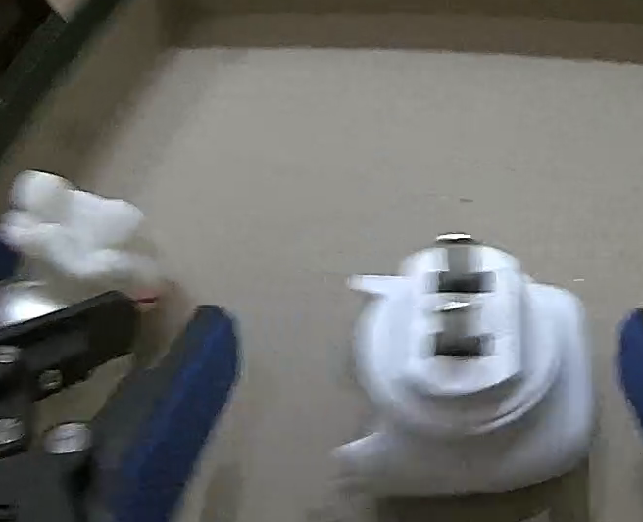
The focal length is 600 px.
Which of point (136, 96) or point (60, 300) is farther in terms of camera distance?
point (136, 96)

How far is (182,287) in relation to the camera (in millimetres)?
191

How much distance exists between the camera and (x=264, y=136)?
21.6 centimetres

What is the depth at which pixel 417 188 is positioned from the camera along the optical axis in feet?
0.60

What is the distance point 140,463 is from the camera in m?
0.08

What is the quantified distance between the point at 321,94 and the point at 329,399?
116 mm

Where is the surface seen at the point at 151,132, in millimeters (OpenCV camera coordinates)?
(-71, -50, 237)

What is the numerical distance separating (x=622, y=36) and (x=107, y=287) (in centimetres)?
18.8

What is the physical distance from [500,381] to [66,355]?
0.09 m

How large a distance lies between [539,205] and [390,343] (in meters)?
0.08

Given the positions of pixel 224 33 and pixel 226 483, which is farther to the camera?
pixel 224 33

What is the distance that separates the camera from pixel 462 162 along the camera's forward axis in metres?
0.18

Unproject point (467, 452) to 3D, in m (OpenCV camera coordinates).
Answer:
(0.026, 0.037, 0.108)

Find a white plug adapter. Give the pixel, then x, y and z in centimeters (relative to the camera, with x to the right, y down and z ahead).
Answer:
(476, 372), at (2.4, 1.9, 9.5)

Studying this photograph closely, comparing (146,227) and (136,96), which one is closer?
(146,227)

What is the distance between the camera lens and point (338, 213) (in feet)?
0.61

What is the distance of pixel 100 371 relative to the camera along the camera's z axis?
0.18 meters

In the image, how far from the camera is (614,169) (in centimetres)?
16.3
